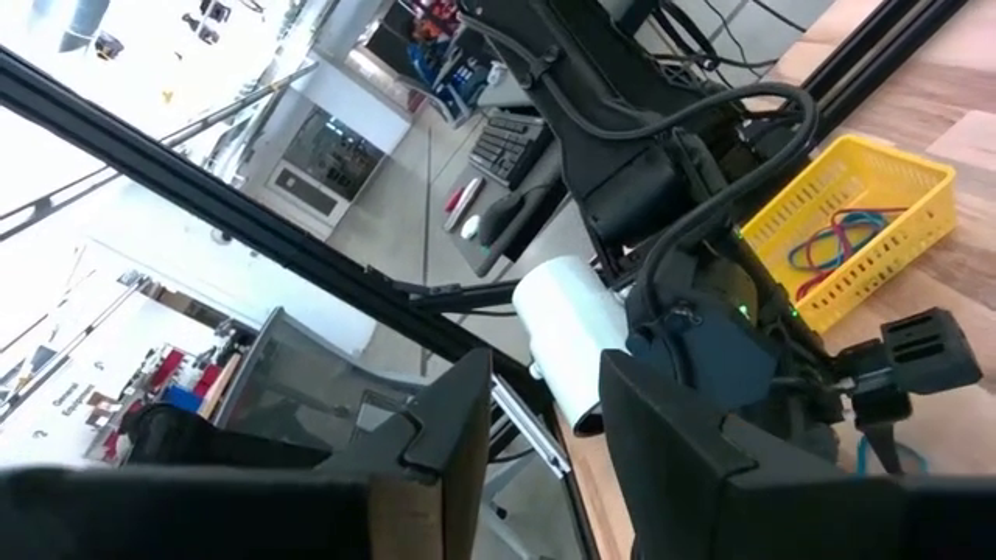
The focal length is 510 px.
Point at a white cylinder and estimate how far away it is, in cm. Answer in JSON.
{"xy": [571, 313], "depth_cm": 46.5}
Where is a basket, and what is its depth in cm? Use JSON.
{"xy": [862, 176], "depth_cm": 44.4}
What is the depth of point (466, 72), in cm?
332.2
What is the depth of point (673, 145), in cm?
29.3
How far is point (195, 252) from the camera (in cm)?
379.7
